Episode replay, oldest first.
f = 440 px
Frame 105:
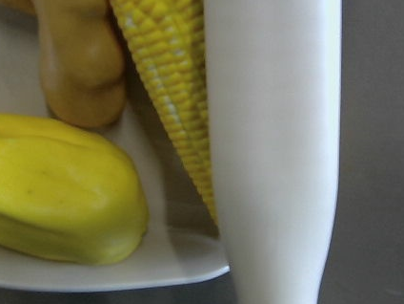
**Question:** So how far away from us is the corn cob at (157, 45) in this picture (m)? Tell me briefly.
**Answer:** It's roughly 0.138 meters from the lens.

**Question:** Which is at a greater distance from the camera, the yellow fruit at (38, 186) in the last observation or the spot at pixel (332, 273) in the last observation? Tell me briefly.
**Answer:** I'd go with the spot at pixel (332, 273) in the last observation.

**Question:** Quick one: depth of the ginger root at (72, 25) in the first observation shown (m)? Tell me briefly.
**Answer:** Approximately 0.168 meters.

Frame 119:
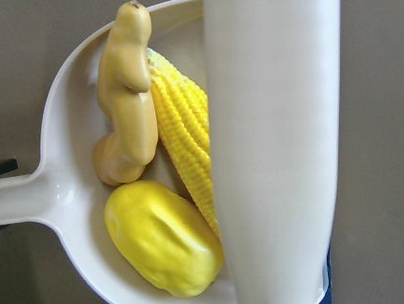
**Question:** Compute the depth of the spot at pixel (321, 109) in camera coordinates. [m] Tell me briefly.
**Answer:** That's 0.104 meters.

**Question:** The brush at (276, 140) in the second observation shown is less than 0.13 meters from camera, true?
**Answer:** Yes.

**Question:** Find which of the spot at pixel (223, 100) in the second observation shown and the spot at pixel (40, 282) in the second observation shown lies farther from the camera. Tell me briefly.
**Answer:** That would be the spot at pixel (40, 282) in the second observation shown.

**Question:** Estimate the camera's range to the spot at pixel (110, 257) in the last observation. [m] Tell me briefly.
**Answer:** Its depth is about 0.316 meters.

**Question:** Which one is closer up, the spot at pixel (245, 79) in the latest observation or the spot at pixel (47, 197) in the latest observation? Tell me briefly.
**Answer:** Closer: the spot at pixel (245, 79) in the latest observation

